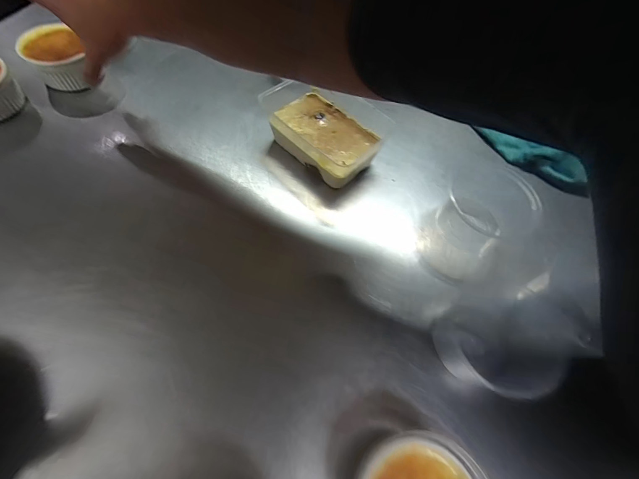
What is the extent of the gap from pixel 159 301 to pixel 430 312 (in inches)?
12.83

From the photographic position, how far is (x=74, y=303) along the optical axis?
1.091 feet

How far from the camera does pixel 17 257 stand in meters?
0.34

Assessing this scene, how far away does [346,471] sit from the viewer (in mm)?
280

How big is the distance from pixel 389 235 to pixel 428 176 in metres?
0.12

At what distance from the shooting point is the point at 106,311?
0.34 metres

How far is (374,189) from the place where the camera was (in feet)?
1.46

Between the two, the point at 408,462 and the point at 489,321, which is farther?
the point at 489,321

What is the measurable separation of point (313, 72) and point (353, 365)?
0.30 meters

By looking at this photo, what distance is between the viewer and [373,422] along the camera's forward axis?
0.30 meters

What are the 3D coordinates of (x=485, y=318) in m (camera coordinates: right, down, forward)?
(0.204, 0.098, 0.367)

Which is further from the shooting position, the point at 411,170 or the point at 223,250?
the point at 411,170

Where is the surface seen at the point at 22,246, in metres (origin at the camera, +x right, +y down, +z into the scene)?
(-0.346, 0.008, 0.347)

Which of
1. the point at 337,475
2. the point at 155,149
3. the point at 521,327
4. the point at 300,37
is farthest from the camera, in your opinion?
the point at 155,149

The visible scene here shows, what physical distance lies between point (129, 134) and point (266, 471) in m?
0.47

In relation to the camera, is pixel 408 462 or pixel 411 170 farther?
pixel 411 170

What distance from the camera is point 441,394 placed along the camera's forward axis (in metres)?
0.32

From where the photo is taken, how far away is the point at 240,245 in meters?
0.40

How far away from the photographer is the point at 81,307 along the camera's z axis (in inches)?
13.10

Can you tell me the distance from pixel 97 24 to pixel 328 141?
30.2 centimetres

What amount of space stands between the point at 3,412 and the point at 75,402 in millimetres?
55

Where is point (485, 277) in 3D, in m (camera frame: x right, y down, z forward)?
(0.218, 0.050, 0.389)

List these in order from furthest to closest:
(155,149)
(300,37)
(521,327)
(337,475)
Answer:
1. (155,149)
2. (521,327)
3. (337,475)
4. (300,37)
